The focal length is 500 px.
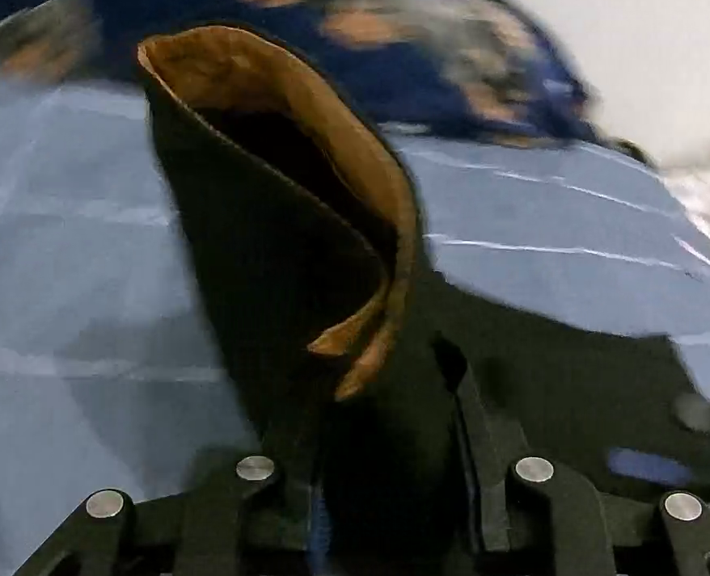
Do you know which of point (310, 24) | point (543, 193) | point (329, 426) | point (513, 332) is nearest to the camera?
point (329, 426)

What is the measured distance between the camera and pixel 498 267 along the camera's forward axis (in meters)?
0.44

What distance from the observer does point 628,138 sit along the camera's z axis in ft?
2.96

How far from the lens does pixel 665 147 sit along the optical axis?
3.114 ft

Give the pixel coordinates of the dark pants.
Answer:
(293, 263)

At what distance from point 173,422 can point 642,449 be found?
1.138 ft

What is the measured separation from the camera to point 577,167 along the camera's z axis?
25.92 inches

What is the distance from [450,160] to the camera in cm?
53.2

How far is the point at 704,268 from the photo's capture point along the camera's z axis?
626 millimetres

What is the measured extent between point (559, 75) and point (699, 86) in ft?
1.64

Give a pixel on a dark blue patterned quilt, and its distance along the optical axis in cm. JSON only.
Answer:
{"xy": [310, 21], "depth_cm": 42.4}

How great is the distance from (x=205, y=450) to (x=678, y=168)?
1223 mm

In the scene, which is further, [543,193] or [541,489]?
[543,193]

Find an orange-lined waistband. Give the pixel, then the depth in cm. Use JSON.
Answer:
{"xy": [366, 150], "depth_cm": 10.1}

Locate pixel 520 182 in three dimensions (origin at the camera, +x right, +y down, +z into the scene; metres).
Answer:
(0.197, -0.124, 0.561)

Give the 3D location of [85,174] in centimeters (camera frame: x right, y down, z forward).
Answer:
(-21.1, -8.3, 33.8)

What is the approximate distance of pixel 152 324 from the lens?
11.42 inches

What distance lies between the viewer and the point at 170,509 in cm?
7.6

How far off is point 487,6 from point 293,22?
0.28 m

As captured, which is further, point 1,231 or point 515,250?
point 515,250
